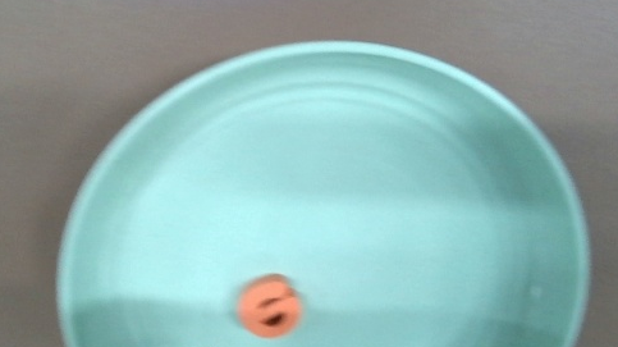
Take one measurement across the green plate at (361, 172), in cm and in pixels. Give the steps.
Real size: about 19.0 cm
Opposite edges: (74, 203), (587, 283)
Apparent size = sqrt((587 - 74)^2 + (283 - 203)^2) = 519 px
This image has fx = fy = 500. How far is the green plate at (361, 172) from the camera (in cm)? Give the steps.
Depth = focal length * real size / apparent size = 500 * 19.0 / 519 = 18.3 cm
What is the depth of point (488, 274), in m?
0.204
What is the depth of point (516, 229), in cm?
19.3
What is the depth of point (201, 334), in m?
0.213
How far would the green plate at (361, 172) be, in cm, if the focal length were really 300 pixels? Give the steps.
Depth = focal length * real size / apparent size = 300 * 19.0 / 519 = 11.0 cm
